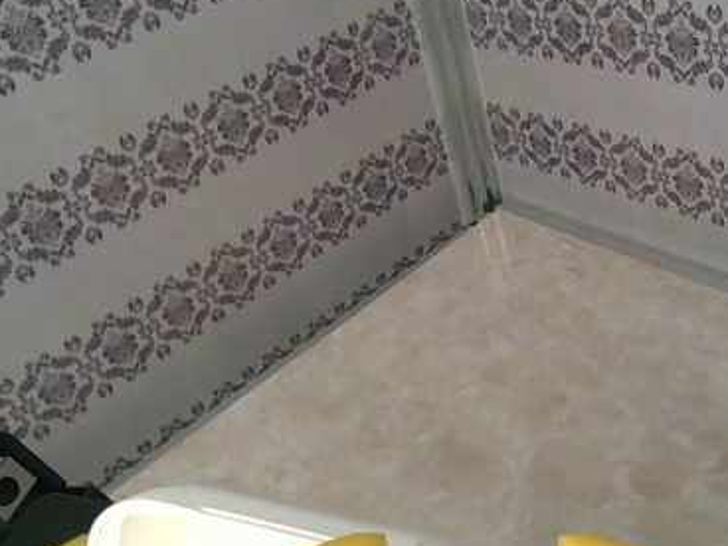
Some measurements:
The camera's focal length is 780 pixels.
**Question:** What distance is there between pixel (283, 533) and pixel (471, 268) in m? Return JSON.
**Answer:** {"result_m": 0.692}

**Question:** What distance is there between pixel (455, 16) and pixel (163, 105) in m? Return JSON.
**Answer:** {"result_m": 0.309}

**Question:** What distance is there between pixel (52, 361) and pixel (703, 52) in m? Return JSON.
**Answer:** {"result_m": 0.593}

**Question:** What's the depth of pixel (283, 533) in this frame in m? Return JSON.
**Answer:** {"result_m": 0.104}

